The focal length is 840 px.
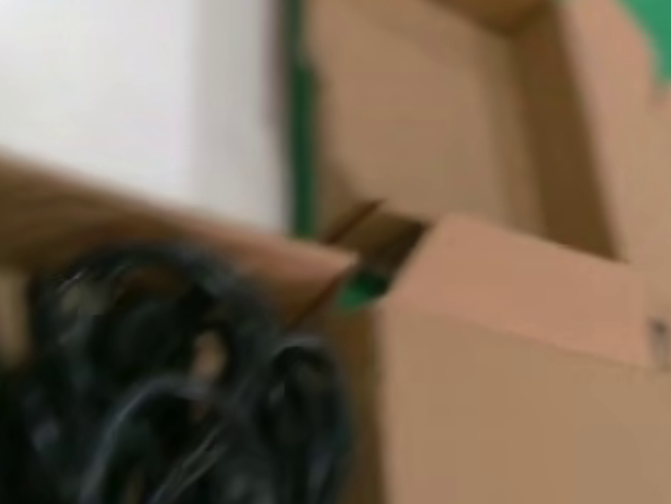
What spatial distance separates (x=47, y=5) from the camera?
39.1 centimetres

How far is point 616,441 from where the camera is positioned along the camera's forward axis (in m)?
0.400

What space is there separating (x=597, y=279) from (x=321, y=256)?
0.522 ft

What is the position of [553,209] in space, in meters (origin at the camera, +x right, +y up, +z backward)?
(0.137, 0.027, -0.536)

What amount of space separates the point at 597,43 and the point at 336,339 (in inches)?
14.61

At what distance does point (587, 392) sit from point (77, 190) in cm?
25.5

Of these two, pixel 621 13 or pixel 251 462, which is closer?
pixel 251 462

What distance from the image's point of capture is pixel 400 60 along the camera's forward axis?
0.524 metres

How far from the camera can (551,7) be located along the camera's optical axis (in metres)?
0.585

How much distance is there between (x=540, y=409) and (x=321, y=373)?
0.381 ft

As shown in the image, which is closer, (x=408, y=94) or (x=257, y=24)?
(x=257, y=24)

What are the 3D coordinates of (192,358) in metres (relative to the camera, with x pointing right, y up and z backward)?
(-0.052, -0.038, -0.300)

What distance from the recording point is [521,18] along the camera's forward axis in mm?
599

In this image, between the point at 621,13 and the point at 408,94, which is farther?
the point at 621,13

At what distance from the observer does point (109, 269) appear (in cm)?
29.1

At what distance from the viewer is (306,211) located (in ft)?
1.354

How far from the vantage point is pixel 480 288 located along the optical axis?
0.384 metres
